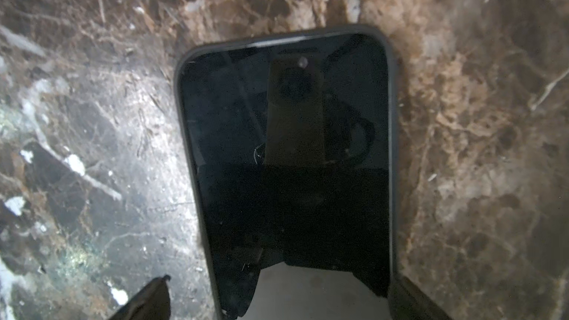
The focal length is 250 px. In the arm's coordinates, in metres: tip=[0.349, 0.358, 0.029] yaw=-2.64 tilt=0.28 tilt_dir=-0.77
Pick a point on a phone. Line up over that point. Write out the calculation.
Phone: at (287, 110)
Going straight down, the gripper lands at: (279, 264)
Error right in the picture ≈ 0.004 m
Error up in the picture ≈ 0.063 m
Picture right, in the arm's axes = (cos(yaw), sin(yaw)) = (cos(-2.64), sin(-2.64)) = (-0.877, -0.481)
Picture up, in the arm's axes = (-sin(yaw), cos(yaw)) = (0.481, -0.877)
Move = error right × picture right + error up × picture up = 0.004 × (-0.877, -0.481) + 0.063 × (0.481, -0.877) = (0.027, -0.057) m
Goal = tip + move = (0.349, 0.358) + (0.027, -0.057) = (0.376, 0.301) m
Distance to move = √(0.027² + (-0.057)²) = 0.063 m
Lined up already (within 0.02 m)? 0.063 ≥ 0.02, so no
